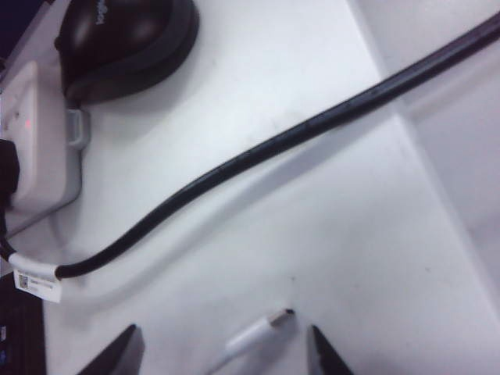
Vertically, in the tool's frame, how far is it from the tool tip's line to the mouse?
1: up 5.6 cm
2: down 5.6 cm
1

In this image, how far are the gripper's fingertips from the charger block?
1: 4.3 cm
2: 8.7 cm
3: 17.7 cm
4: 2.1 cm
3

Camera view: the mouse left or right of the gripper?
1: right
2: left
2

How much further along its pointing direction must the tool tip go to reach the level of the mouse?
1: 1.5 cm
2: 5.7 cm
3: 2.9 cm
4: 11.1 cm
4

